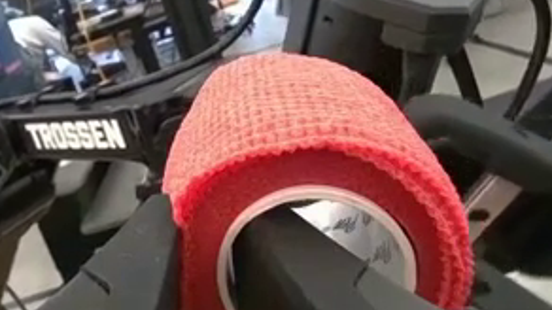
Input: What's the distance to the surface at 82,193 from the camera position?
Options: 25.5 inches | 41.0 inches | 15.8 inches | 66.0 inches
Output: 41.0 inches
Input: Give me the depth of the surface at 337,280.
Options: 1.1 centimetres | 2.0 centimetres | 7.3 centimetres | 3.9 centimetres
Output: 7.3 centimetres
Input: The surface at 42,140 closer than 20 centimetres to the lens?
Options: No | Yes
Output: No
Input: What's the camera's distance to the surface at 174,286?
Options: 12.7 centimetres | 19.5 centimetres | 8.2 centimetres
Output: 8.2 centimetres
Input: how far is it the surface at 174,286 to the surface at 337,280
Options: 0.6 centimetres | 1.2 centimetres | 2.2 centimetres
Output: 2.2 centimetres
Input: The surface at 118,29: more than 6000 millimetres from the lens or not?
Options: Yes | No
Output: No
